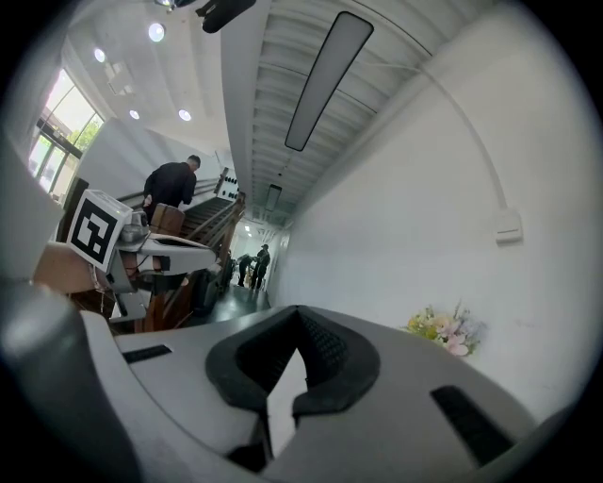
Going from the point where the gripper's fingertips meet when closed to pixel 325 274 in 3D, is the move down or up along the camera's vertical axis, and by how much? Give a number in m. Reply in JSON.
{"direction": "down", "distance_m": 0.278}

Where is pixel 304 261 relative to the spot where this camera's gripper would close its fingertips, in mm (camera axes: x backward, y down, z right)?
(-1745, 260, 97)

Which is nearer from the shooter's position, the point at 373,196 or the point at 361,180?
the point at 373,196

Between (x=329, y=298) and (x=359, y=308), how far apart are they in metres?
0.353

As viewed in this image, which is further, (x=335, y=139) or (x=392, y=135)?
(x=335, y=139)

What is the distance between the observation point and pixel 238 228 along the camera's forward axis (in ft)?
14.244

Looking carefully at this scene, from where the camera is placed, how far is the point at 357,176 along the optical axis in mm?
1144

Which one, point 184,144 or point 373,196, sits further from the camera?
point 184,144

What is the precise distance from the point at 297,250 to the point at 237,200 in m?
1.662

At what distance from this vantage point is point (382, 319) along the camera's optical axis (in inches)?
22.39

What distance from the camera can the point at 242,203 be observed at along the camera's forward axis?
3.033 metres

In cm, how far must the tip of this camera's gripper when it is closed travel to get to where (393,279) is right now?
68.2

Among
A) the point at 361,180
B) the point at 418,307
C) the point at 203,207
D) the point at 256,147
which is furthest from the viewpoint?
the point at 203,207

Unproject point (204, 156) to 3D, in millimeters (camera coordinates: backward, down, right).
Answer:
(-3147, -2208, -2508)

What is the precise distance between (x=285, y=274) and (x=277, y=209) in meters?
1.800

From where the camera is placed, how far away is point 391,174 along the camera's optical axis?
75.4 cm

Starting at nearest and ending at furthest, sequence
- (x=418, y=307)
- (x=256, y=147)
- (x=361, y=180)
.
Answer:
(x=418, y=307)
(x=361, y=180)
(x=256, y=147)

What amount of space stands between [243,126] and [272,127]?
34.8cm

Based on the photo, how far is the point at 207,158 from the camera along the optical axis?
131.38 inches

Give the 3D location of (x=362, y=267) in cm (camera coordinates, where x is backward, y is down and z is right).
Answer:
(-82.6, 18.2, 39.6)

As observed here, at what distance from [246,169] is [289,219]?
1.870m

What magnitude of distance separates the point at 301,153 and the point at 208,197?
12.966 feet

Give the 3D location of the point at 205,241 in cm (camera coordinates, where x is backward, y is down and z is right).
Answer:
(-163.0, 4.0, -116.6)

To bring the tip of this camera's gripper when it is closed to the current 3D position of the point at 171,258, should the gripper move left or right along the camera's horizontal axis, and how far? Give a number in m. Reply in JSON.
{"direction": "left", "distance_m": 0.145}

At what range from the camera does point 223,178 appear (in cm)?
486.9

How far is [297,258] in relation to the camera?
7.309 feet

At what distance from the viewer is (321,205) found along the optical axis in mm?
1826
